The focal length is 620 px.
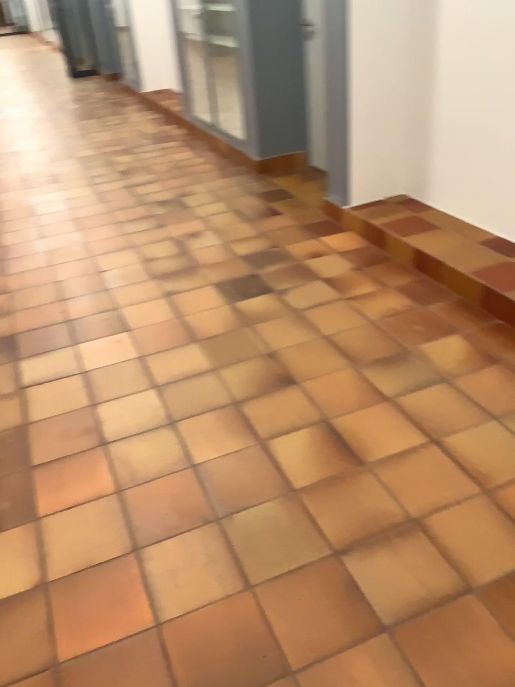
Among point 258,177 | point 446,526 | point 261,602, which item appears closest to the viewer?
point 261,602

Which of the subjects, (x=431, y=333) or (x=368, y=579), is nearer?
(x=368, y=579)

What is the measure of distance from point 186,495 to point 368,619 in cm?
67

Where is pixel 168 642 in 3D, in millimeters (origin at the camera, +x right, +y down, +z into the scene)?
(-214, 721, 1490)

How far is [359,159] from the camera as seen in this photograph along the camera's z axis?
3.53 metres

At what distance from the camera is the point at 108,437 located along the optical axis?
2181 mm

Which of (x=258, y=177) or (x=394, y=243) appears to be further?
(x=258, y=177)

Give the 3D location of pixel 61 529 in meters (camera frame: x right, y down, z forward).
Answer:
(-0.58, 0.55, 1.83)

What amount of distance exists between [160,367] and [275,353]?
0.48 metres

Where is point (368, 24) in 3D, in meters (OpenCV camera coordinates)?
(0.58, -1.68, 3.22)

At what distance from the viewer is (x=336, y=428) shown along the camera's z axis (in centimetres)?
212

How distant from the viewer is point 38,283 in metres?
3.38

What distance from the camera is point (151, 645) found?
149cm

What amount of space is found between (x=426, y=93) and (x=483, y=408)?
6.74 feet

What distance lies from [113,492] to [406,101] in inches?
108

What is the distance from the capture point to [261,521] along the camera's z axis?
1797 millimetres

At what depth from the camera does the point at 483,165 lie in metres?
3.06

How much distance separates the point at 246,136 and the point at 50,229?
5.47 ft

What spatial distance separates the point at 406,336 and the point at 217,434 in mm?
943

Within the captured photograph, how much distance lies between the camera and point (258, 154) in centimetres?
481

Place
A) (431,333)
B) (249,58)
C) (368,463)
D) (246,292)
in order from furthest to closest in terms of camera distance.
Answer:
(249,58) > (246,292) > (431,333) > (368,463)

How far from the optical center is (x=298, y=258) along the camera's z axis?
3.37 metres

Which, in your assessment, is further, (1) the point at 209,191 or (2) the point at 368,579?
(1) the point at 209,191
